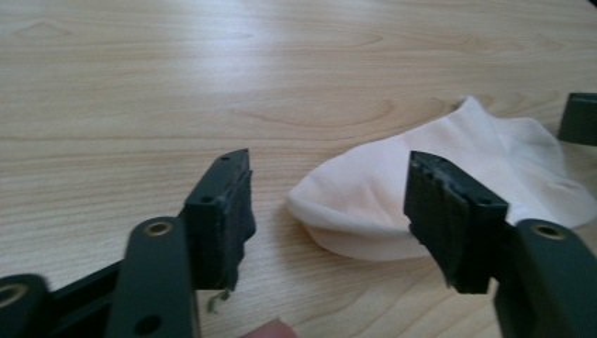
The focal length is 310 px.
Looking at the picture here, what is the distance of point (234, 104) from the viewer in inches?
5.91

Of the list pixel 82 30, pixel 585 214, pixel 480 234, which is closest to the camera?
pixel 480 234

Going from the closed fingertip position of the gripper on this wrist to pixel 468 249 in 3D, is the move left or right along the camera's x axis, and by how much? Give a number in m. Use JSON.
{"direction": "right", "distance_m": 0.029}

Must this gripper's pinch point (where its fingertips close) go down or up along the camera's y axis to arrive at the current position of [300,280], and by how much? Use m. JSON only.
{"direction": "down", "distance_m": 0.035}

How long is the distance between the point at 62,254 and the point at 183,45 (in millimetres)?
114

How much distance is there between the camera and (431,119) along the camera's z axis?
0.19m

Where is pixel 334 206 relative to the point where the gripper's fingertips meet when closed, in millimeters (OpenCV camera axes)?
(4, 8, 4)

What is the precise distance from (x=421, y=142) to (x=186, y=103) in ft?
0.41

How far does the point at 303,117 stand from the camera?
15.9 cm

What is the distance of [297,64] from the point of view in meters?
0.18

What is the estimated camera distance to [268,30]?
19.0 centimetres

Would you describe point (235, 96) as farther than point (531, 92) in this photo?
No

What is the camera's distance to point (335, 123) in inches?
6.42

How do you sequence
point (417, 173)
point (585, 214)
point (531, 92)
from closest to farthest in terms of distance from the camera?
point (417, 173) → point (585, 214) → point (531, 92)

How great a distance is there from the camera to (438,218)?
0.261ft

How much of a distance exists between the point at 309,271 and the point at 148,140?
8.4cm

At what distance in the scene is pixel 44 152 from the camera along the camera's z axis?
0.11 meters

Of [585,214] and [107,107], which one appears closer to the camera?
[107,107]

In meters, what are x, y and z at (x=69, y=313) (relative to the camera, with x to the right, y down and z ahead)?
(-0.047, 0.030, 0.062)

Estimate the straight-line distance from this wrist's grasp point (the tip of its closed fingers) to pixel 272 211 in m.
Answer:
0.03

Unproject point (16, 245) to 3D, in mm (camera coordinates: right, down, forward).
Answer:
(-87, 24, 94)

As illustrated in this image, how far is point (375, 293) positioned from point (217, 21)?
0.17 metres

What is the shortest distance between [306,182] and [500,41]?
0.918 feet

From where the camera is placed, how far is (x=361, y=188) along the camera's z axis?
0.13 m

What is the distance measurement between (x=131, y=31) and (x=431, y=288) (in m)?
0.19

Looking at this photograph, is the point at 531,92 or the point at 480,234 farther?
the point at 531,92

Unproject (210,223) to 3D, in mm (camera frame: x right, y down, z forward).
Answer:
(-21, 13, 72)
